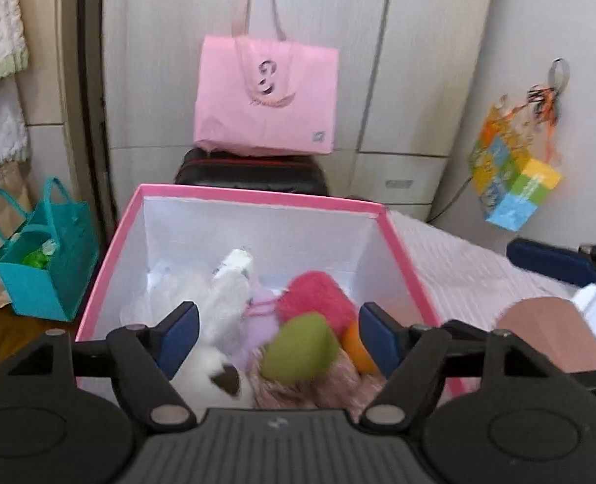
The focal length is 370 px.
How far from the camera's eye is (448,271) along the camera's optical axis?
17.41 inches

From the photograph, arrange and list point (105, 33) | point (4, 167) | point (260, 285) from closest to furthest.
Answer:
point (260, 285), point (105, 33), point (4, 167)

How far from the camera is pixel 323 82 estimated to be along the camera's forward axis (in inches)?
30.50

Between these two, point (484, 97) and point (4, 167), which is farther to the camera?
point (484, 97)

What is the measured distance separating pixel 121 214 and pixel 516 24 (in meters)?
1.29

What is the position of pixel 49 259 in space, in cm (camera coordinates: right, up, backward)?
(-56.4, -4.8, -69.8)

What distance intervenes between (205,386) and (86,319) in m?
0.08

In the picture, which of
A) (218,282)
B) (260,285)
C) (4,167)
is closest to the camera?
(218,282)

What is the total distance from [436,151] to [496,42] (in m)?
0.41

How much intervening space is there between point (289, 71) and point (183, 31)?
0.891 feet

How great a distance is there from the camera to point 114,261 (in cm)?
21.3

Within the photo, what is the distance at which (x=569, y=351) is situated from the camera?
1.131 ft

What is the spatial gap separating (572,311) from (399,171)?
2.617 feet

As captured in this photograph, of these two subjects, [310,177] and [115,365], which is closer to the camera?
[115,365]

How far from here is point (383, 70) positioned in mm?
896

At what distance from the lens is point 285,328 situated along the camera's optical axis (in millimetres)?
227

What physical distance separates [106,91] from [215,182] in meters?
0.37

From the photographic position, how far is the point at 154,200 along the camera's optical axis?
27.6cm

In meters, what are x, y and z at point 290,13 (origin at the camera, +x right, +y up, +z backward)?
(-0.010, 0.542, -0.750)

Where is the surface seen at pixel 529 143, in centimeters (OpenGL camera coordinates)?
(52.1, 21.1, -68.0)

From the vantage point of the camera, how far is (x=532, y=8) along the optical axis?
68.8cm

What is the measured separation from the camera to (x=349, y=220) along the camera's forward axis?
1.011 feet

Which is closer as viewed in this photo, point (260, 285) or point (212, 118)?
point (260, 285)
